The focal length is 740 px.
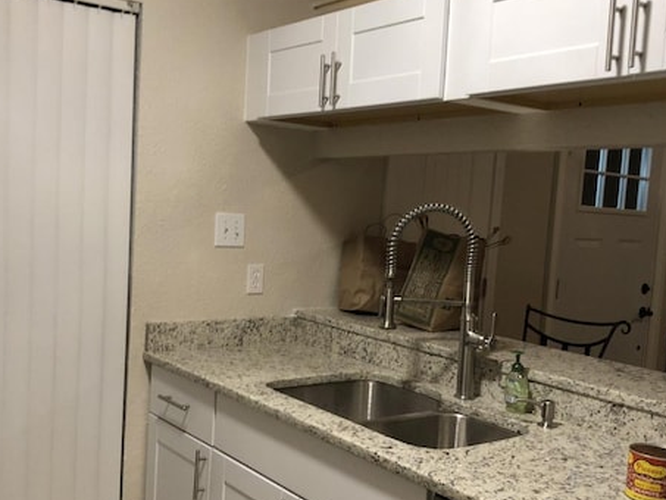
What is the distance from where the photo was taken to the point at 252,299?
2.70 meters

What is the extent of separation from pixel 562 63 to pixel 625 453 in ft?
2.81

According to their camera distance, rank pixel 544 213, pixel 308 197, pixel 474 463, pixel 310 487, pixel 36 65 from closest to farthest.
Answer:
pixel 474 463
pixel 310 487
pixel 36 65
pixel 308 197
pixel 544 213

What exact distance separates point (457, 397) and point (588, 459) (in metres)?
0.50

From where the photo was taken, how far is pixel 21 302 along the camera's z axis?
2.22 m

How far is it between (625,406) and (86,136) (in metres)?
1.72

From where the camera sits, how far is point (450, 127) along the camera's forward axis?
2273 mm

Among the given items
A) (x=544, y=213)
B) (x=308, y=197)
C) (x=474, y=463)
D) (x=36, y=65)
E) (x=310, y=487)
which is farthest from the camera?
(x=544, y=213)

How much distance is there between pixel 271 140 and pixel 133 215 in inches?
22.9

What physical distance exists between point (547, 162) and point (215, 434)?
2.47 m

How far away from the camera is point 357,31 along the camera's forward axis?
2145 millimetres

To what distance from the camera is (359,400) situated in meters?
2.35

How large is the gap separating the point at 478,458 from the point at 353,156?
137 cm

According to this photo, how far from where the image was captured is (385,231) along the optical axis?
9.74ft

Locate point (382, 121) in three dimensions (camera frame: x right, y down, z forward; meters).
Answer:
(0.17, -0.43, 2.50)

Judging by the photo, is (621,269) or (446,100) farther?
(621,269)

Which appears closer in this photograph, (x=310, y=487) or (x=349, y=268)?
(x=310, y=487)

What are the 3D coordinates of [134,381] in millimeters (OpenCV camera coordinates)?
(-665, 441, 2471)

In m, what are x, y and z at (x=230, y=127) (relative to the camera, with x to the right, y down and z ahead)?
(-0.36, -0.42, 2.60)

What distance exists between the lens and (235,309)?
8.75 feet

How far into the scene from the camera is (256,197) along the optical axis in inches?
105

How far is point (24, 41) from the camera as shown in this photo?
2.19 m

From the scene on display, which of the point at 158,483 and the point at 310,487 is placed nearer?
the point at 310,487
